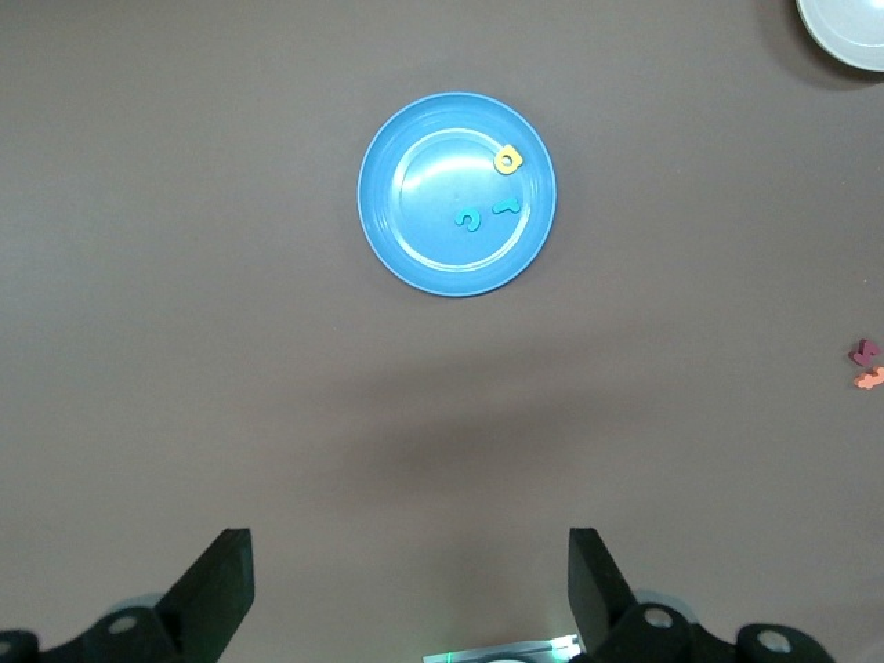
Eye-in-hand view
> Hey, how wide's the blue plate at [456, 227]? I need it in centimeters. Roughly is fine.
Roughly 20 cm.
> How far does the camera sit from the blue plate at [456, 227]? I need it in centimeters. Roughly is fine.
Its depth is about 55 cm.
